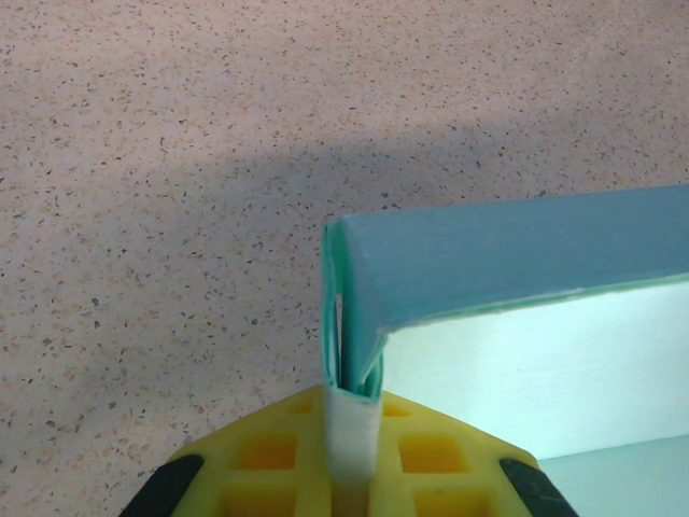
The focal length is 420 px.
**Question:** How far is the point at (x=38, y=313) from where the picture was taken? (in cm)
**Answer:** 20.3

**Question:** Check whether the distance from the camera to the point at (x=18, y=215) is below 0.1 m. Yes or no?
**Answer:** No

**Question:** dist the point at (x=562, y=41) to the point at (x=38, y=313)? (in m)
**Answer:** 0.419

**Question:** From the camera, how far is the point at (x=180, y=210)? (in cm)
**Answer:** 23.6

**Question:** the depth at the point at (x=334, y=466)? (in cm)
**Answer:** 6.0

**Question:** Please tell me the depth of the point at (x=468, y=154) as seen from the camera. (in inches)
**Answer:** 11.2

